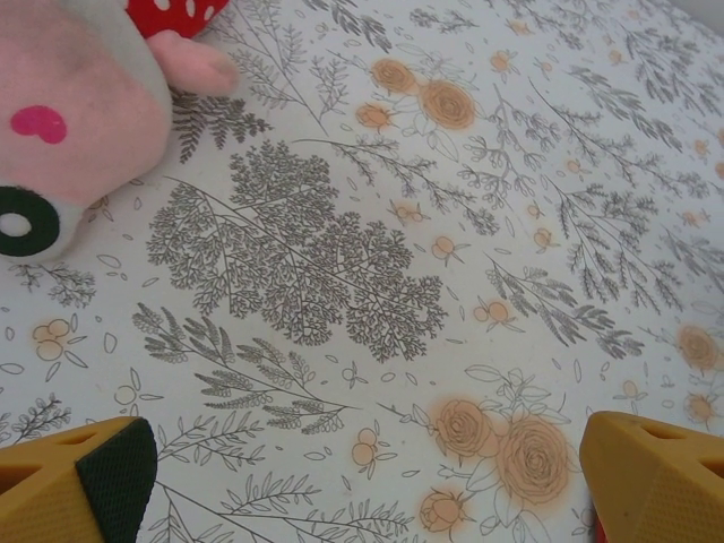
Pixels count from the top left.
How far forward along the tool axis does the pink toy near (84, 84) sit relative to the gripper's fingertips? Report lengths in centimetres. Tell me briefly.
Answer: Approx. 10.4 cm.
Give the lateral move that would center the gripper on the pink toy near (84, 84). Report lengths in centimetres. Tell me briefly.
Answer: About 10.3 cm left.
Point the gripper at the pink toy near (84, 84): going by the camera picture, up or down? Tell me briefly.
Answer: I'd say up.
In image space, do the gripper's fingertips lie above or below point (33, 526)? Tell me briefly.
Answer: The gripper's fingertips appear above point (33, 526) in the picture.
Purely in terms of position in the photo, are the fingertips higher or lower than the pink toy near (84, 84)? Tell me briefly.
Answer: The fingertips are lower in the photo.
